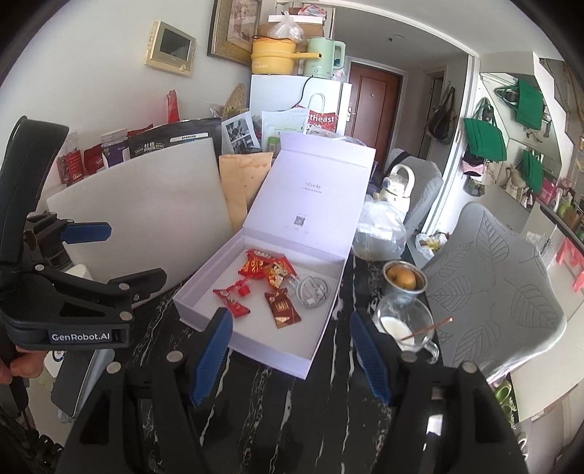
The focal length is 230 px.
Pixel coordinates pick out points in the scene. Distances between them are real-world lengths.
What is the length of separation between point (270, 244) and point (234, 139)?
46.0 centimetres

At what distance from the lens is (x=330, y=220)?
442 mm

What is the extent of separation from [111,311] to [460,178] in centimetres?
230.1

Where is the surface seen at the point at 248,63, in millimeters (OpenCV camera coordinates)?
(-229, -1015, 876)

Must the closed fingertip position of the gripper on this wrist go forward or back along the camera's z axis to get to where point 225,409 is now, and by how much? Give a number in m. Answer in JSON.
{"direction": "forward", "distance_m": 0.108}

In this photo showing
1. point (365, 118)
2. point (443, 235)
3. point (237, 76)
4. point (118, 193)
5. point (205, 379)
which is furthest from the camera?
point (365, 118)

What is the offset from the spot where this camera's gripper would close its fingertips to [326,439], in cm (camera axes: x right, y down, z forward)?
(4.5, 20.8, 8.5)

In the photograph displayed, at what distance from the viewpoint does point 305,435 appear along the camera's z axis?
0.218 m

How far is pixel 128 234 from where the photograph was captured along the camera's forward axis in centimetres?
28.9

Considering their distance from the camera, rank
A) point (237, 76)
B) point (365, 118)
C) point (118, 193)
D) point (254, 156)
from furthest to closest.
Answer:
point (365, 118) > point (237, 76) > point (254, 156) > point (118, 193)

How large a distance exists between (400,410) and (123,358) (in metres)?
0.388

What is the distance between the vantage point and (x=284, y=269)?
1.378 ft

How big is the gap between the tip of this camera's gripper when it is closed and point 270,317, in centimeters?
25.0

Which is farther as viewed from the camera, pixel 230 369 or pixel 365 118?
pixel 365 118

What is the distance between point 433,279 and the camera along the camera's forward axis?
0.534m

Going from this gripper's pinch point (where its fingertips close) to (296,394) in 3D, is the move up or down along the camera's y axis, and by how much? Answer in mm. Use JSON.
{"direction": "down", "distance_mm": 162}

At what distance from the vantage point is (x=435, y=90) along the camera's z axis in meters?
1.935

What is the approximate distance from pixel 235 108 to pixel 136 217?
605 mm

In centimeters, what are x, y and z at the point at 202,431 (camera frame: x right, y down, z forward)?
(-11.5, 23.3, 20.5)

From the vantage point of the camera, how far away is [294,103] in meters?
0.942

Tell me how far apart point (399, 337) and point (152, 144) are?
59.9cm

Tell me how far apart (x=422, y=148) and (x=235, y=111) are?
2.940 meters

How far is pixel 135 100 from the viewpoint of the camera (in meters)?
0.379

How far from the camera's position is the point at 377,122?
329.1cm

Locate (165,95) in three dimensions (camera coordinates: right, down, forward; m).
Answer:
(-0.384, -0.483, 0.484)

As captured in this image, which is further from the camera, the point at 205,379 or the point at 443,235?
the point at 443,235

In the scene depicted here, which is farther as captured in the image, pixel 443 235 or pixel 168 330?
pixel 443 235
